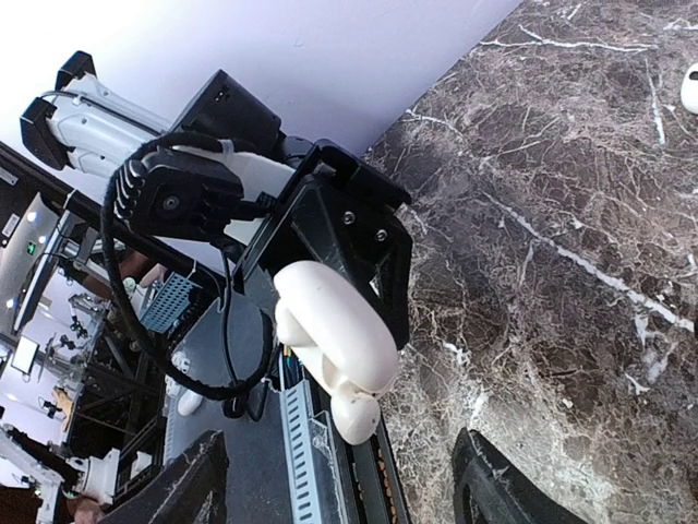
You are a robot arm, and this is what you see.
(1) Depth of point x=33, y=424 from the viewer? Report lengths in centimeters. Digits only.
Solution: 239.2
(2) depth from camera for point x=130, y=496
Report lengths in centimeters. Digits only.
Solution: 61.5
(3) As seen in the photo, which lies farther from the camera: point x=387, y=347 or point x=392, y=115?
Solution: point x=392, y=115
